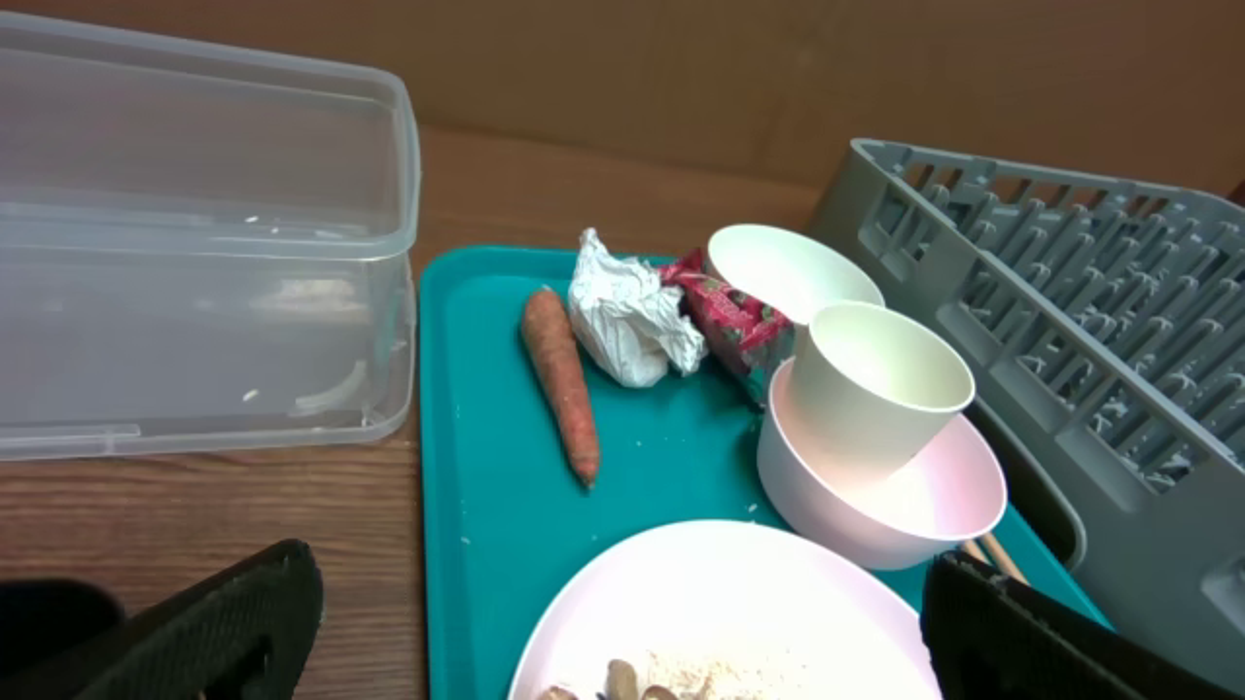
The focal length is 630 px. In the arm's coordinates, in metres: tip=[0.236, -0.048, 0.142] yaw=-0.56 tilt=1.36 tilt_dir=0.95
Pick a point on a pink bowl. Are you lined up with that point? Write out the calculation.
Pink bowl: at (858, 524)
Spot straight below the gripper: below the image
Offset right in the image ≈ 0.133 m
Offset up in the image ≈ 0.109 m
Image right, in the arm's axes = (cos(yaw), sin(yaw)) = (cos(-0.56), sin(-0.56)) = (0.847, -0.531)
Image up, in the arm's axes = (-sin(yaw), cos(yaw)) = (0.531, 0.847)
Move = offset right · image right + offset up · image up = 0.133 · (0.847, -0.531) + 0.109 · (0.531, 0.847) = (0.171, 0.022) m
Goal = tip + move = (0.236, -0.048) + (0.171, 0.022) = (0.407, -0.026) m
Length of the move = √(0.171² + 0.022²) = 0.172 m
Lined up (within 0.02 m)? 0.172 ≥ 0.02, so no
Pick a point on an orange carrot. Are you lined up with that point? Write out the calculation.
Orange carrot: at (547, 323)
Spot straight below the gripper: below the image
Offset right in the image ≈ -0.010 m
Offset up in the image ≈ 0.223 m
Image right, in the arm's axes = (cos(yaw), sin(yaw)) = (cos(-0.56), sin(-0.56)) = (0.847, -0.531)
Image up, in the arm's axes = (-sin(yaw), cos(yaw)) = (0.531, 0.847)
Move = offset right · image right + offset up · image up = -0.010 · (0.847, -0.531) + 0.223 · (0.531, 0.847) = (0.110, 0.194) m
Goal = tip + move = (0.236, -0.048) + (0.110, 0.194) = (0.346, 0.146) m
Length of the move = √(0.110² + 0.194²) = 0.223 m
Lined up (within 0.02 m)? 0.223 ≥ 0.02, so no
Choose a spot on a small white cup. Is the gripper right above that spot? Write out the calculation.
Small white cup: at (853, 347)
Spot straight below the gripper: below the image
Offset right in the image ≈ 0.134 m
Offset up in the image ≈ 0.185 m
Image right, in the arm's axes = (cos(yaw), sin(yaw)) = (cos(-0.56), sin(-0.56)) = (0.847, -0.531)
Image up, in the arm's axes = (-sin(yaw), cos(yaw)) = (0.531, 0.847)
Move = offset right · image right + offset up · image up = 0.134 · (0.847, -0.531) + 0.185 · (0.531, 0.847) = (0.212, 0.086) m
Goal = tip + move = (0.236, -0.048) + (0.212, 0.086) = (0.448, 0.038) m
Length of the move = √(0.212² + 0.086²) = 0.229 m
Lined up (within 0.02 m)? 0.229 ≥ 0.02, so no
